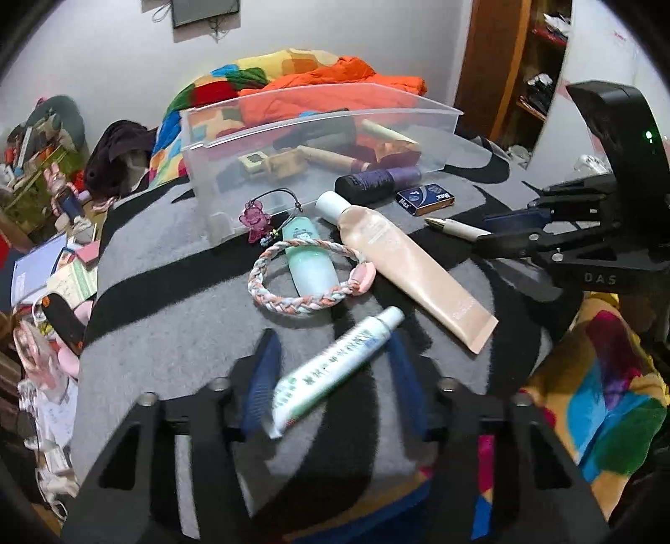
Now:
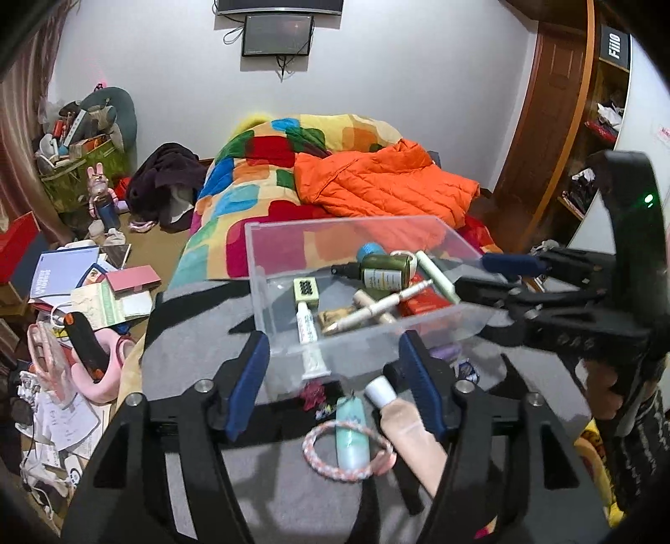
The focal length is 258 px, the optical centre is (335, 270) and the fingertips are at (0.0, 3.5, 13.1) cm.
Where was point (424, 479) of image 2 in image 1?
[419, 293]
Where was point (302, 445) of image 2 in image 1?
[247, 285]
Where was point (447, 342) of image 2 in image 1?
[405, 167]
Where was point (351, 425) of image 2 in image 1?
[301, 240]
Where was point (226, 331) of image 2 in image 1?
[170, 202]
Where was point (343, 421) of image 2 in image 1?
[290, 239]
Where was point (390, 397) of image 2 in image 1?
[345, 206]
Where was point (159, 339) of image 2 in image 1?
[112, 239]
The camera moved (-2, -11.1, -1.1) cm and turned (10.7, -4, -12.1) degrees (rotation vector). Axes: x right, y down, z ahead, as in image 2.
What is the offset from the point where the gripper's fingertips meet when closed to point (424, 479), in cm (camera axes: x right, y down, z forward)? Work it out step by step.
In image 1: (419, 293)
Lens distortion: too large to triangulate
Estimated depth ≈ 13.8 cm
Right of the camera ≈ 6.8 cm
Down from the camera ≈ 15.8 cm
From the fingertips = (right, down, depth) − fingertips = (6.8, 15.8, 13.8) − (0.0, 3.5, 13.1) = (6.8, 12.3, 0.7) cm
Between the fingers? no
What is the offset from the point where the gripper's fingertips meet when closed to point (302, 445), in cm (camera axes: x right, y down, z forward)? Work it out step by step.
In image 1: (247, 285)
Lens distortion: too large to triangulate
Estimated depth ≈ 16.4 cm
Right of the camera ≈ -2.6 cm
Down from the camera ≈ 13.5 cm
From the fingertips = (right, down, depth) − fingertips = (-2.6, 13.5, 16.4) − (0.0, 3.5, 13.1) = (-2.6, 10.0, 3.3) cm
Between the fingers? no
